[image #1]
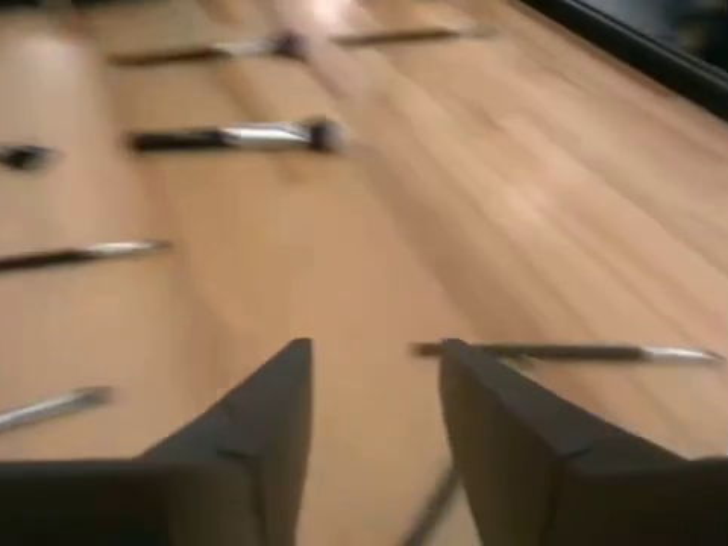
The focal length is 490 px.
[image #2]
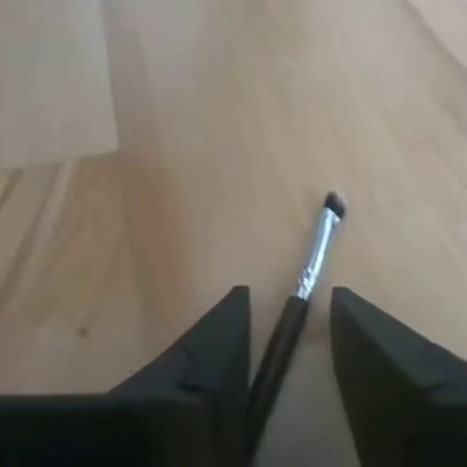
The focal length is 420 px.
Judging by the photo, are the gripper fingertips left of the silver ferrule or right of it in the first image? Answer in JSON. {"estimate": "right"}
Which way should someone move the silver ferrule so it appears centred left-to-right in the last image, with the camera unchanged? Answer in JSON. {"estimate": "left"}
